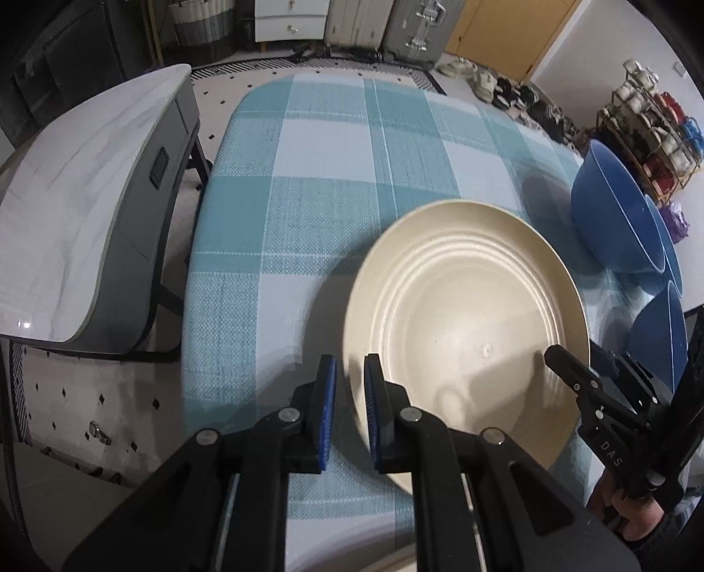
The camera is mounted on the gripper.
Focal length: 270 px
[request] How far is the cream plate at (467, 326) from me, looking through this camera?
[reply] 157 mm
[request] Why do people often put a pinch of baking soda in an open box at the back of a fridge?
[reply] It helps absorb unpleasant smells.
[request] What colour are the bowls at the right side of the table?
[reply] The bowls are blue.
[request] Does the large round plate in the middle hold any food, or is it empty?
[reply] The plate is empty.
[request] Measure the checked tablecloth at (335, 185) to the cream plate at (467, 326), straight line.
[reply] 129 mm
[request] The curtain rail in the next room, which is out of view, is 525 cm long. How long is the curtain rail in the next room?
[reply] The curtain rail is 525 cm long.
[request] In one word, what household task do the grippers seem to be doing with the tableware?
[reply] Tidying
